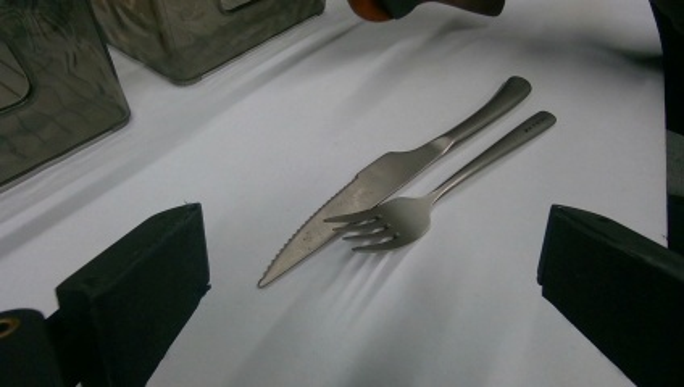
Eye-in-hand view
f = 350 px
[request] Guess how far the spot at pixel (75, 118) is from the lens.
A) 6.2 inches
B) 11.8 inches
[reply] A
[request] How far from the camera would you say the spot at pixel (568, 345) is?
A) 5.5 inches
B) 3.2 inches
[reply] A
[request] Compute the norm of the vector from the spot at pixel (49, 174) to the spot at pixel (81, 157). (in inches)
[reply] 0.6 inches
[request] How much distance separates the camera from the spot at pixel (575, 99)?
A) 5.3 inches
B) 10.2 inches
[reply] B
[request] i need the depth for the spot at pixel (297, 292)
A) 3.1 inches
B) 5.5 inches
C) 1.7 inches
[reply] B
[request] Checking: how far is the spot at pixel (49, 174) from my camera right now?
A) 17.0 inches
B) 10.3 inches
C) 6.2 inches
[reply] C
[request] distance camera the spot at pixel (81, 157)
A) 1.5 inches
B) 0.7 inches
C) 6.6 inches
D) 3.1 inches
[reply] C
